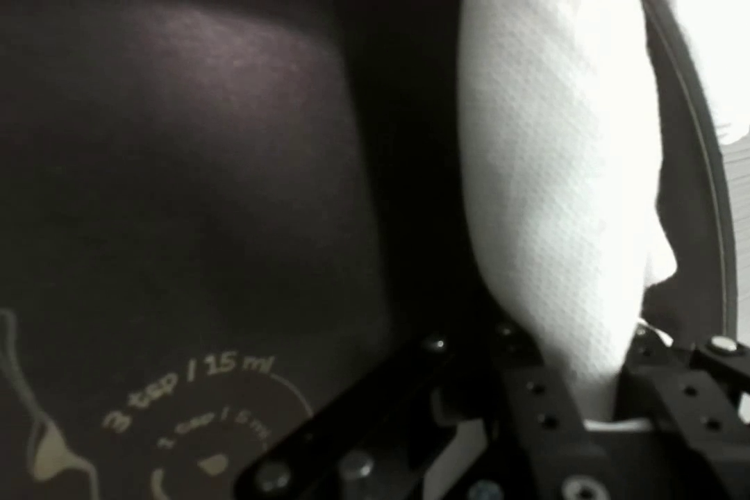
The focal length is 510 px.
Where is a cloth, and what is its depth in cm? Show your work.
Location: (556, 173)
Edges: (467, 217), (656, 197)
Apparent span = sqrt((656 - 467)^2 + (217 - 197)^2) = 190 px
Real span: about 4.7 cm
Depth = focal length * real span / apparent span = 510 * 4.7 / 190 = 12.6 cm
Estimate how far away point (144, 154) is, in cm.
11.9
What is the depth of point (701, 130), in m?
0.21
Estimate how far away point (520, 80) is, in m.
0.12
